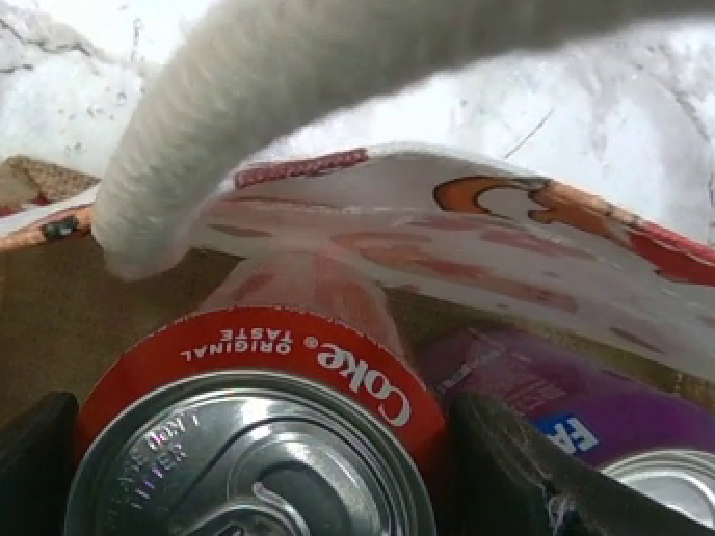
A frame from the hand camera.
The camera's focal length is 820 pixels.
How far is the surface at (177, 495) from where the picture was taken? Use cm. 11.0 cm or so.
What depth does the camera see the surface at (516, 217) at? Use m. Depth: 0.125 m.
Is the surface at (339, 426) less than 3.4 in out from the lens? No
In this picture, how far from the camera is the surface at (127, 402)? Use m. It's 0.114 m away.
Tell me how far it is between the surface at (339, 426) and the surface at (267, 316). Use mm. 20 mm
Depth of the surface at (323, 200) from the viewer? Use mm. The surface at (323, 200) sits about 119 mm away.
